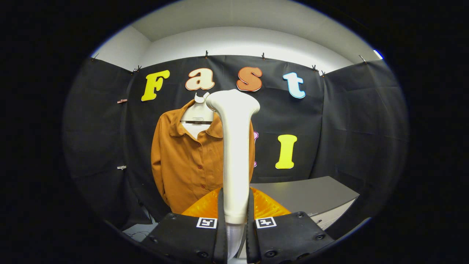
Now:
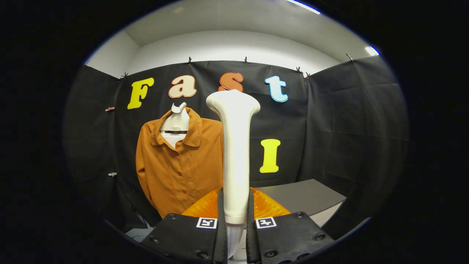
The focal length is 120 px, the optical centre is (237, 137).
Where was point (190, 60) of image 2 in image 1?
[207, 54]
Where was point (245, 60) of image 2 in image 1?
[263, 56]
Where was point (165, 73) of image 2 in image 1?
[181, 66]
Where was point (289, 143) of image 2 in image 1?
[305, 139]
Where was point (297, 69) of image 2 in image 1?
[313, 67]
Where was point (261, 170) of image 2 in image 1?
[277, 166]
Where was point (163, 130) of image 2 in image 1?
[184, 120]
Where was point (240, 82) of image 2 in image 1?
[259, 77]
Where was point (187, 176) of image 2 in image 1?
[208, 169]
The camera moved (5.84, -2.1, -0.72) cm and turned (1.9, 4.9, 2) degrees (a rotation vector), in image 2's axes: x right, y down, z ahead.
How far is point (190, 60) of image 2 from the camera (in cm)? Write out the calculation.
In image 1: (207, 54)
Lens distortion: too large to triangulate
Depth by eye: about 83.6 cm
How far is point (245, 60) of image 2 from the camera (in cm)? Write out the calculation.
In image 1: (263, 56)
Lens distortion: too large to triangulate
Depth by eye: about 89.9 cm
